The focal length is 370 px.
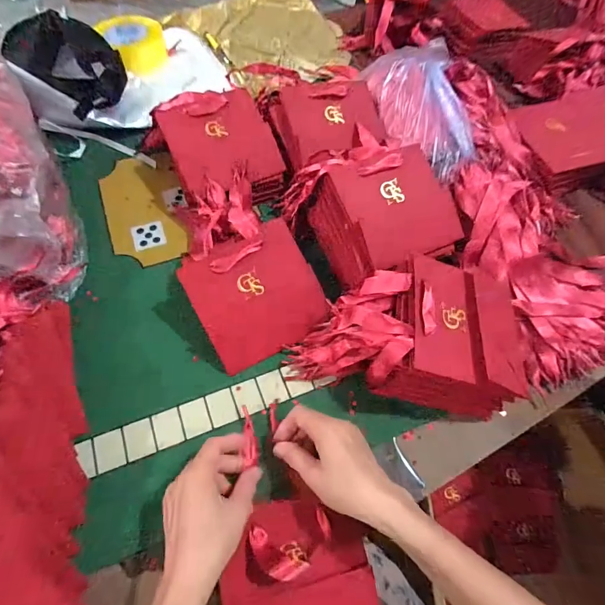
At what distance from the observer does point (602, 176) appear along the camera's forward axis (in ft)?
1.910

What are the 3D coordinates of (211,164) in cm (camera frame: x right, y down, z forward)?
(-12.6, -19.2, 52.1)

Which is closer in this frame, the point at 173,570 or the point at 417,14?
the point at 173,570

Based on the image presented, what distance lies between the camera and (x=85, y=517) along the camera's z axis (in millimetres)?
364

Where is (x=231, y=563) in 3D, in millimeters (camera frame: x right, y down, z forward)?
(-66, 241, 347)

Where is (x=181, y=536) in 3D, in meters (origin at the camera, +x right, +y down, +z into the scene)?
(-0.098, 0.190, 0.305)

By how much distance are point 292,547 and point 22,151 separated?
0.487 m

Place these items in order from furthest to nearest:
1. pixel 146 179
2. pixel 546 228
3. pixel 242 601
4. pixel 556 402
pixel 146 179 > pixel 546 228 > pixel 556 402 > pixel 242 601

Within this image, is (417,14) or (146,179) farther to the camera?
(417,14)

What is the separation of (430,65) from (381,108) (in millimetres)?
95

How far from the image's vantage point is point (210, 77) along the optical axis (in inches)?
26.51

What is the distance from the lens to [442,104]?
538mm

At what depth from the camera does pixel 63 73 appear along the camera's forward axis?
62.1cm

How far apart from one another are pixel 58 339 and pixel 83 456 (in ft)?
0.440

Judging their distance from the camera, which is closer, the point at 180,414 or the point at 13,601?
the point at 13,601

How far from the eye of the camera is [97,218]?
1.765ft

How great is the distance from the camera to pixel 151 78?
26.45 inches

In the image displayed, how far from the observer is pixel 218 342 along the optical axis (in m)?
0.436

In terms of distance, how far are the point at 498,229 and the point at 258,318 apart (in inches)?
13.28

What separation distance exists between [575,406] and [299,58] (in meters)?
0.905

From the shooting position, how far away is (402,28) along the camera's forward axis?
77.0 cm

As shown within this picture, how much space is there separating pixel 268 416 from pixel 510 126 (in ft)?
1.861

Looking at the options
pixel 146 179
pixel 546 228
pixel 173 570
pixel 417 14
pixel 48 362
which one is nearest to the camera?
pixel 173 570
